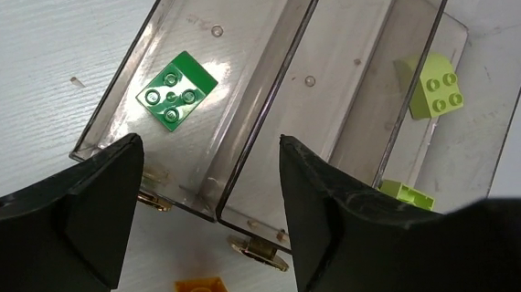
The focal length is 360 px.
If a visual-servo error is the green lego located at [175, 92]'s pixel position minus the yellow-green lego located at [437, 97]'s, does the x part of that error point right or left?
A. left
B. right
A.
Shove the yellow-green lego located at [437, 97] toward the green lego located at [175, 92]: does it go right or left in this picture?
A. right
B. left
B.
